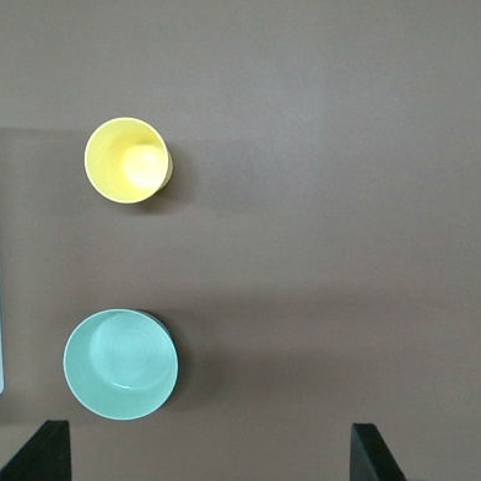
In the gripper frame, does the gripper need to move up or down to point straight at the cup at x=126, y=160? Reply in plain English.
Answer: In the tool frame, pointing straight at the cup at x=126, y=160 requires the gripper to move up.
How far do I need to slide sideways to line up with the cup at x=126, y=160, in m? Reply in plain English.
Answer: The left/right displacement of the cup at x=126, y=160 relative to the tool tip is 0.113 m to the left.
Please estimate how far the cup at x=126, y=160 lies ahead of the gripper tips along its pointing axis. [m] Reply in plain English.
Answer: The cup at x=126, y=160 lies ahead of the gripper tips, along the gripper axis, by 0.350 m.
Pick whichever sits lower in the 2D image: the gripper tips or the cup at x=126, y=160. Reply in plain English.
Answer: In the 2D image, the gripper tips appear lower than the cup at x=126, y=160.
